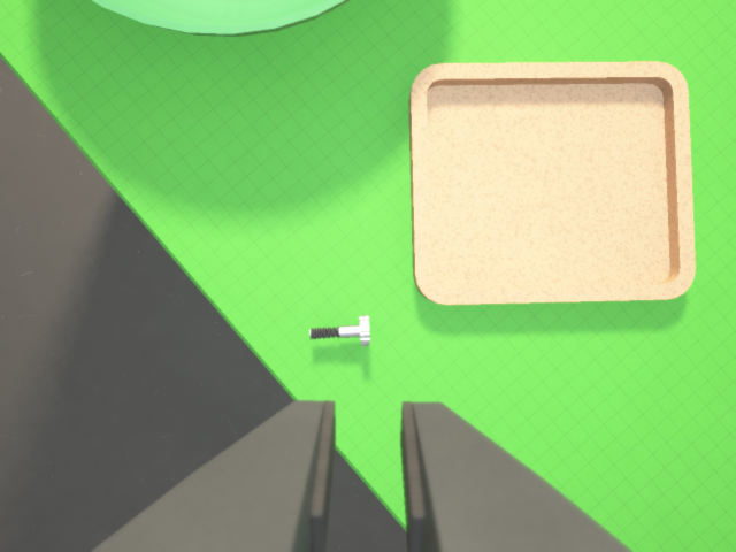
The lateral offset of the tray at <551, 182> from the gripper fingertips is 8.8 centimetres to the right.
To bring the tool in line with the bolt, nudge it left.
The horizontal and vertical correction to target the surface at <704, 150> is 16.7 centimetres to the right and 3.7 centimetres up.
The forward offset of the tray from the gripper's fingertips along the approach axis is 14.0 centimetres.
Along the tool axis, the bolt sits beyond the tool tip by 9.9 centimetres.
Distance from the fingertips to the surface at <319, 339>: 11.7 centimetres.
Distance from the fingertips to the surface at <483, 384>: 13.0 centimetres.
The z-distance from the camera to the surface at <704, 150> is 23.6 centimetres.
